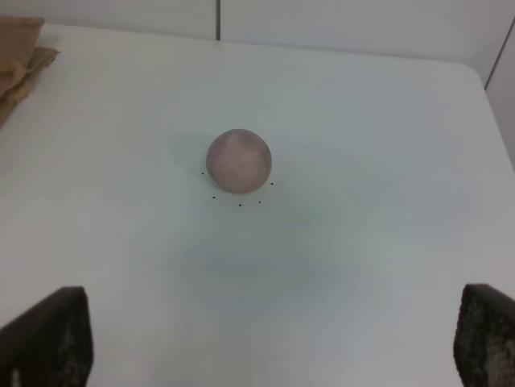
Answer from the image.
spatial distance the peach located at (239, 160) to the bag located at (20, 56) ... 13 in
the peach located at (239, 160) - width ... 3 in
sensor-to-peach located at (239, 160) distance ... 19 in
